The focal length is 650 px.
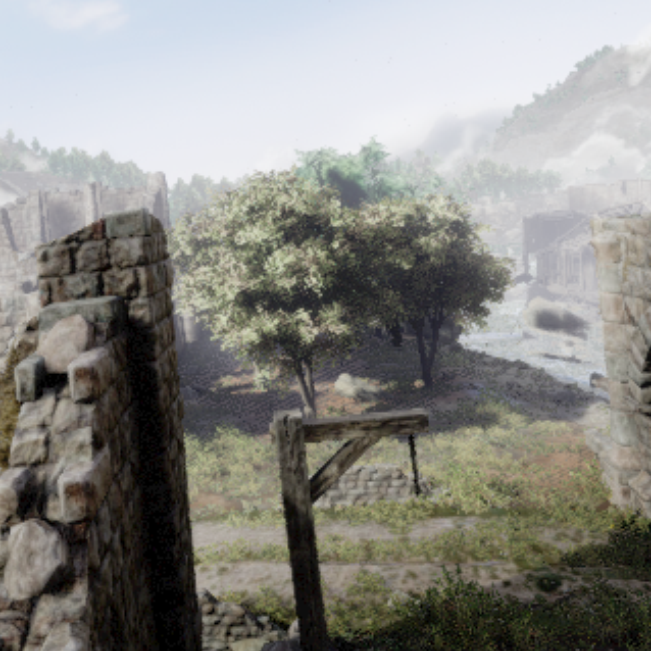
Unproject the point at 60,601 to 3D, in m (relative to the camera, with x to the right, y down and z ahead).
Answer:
(-2.04, 2.08, 4.90)

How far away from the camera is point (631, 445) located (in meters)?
16.1

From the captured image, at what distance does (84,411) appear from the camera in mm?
5712

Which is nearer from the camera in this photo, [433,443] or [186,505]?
[186,505]

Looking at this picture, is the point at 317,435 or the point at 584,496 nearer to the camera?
the point at 317,435

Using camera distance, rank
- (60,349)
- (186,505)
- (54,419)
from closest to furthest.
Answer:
1. (54,419)
2. (60,349)
3. (186,505)

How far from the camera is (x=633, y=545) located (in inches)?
524

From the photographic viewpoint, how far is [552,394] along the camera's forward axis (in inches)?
1135

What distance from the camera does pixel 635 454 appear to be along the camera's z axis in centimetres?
1573

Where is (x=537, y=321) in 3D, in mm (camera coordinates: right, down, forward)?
(15508, -664, 54568)

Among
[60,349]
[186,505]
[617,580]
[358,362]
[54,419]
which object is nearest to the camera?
[54,419]

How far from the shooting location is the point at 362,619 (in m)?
11.9

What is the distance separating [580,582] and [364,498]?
5.12 m

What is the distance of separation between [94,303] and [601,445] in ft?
52.8

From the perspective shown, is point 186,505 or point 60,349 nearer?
point 60,349

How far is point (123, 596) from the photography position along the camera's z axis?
240 inches

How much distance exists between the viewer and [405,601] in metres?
11.9

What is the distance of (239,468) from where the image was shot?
19164 mm

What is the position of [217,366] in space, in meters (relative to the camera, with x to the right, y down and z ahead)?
(-7.07, 2.49, 41.02)

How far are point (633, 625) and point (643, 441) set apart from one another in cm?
470

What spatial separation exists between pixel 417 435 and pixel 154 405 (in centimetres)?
1565

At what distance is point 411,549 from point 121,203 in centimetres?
3953

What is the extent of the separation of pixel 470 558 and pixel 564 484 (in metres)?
4.58
